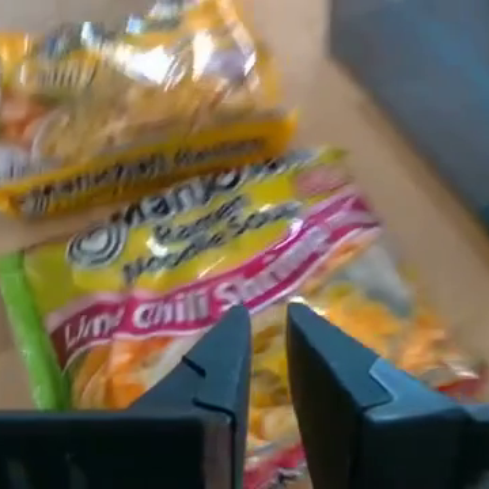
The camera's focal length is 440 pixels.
The along-axis distance from the fingertips to the yellow chicken packet at 135,109 works out to 8.3 centimeters.
Aligning the claw with the yellow chicken packet at 135,109 in the tool frame takes 4.7 centimeters to the left and 4.6 centimeters up.
